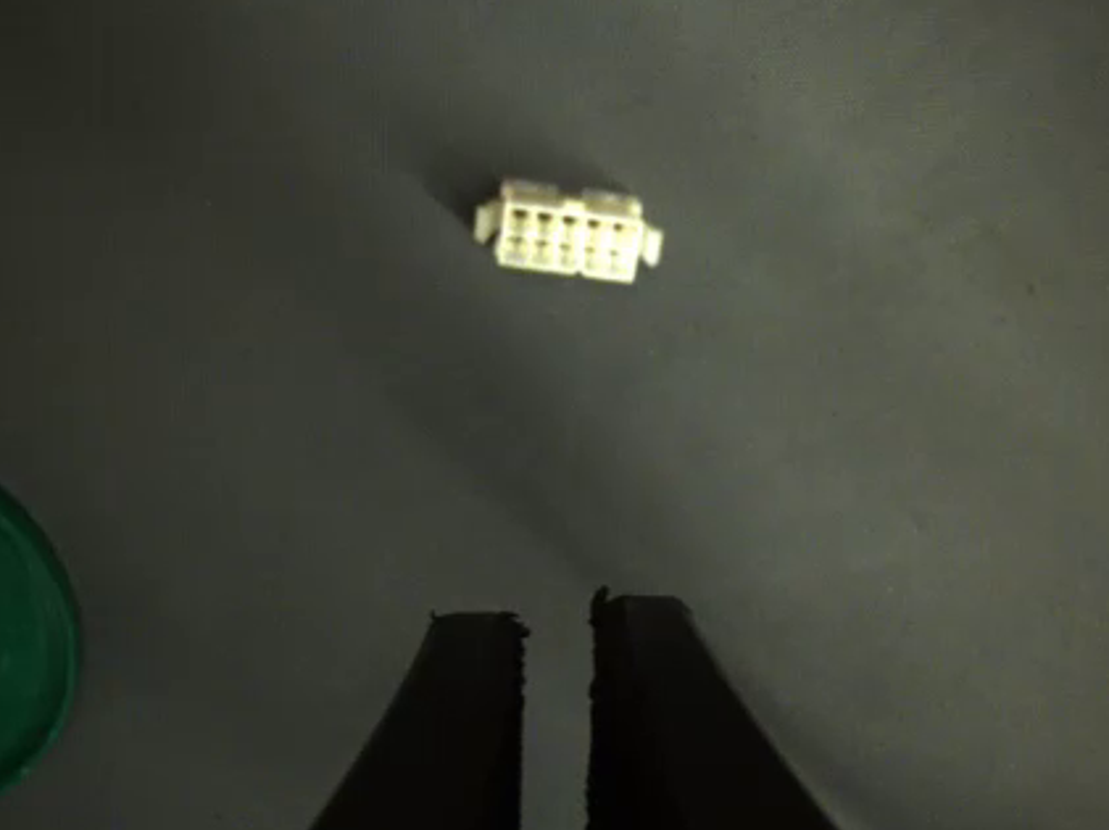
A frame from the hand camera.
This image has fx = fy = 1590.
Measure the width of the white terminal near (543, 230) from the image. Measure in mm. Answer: roughly 13 millimetres
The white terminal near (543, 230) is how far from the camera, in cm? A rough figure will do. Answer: roughly 26 centimetres
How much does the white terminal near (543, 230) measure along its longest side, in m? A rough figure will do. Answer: roughly 0.03 metres
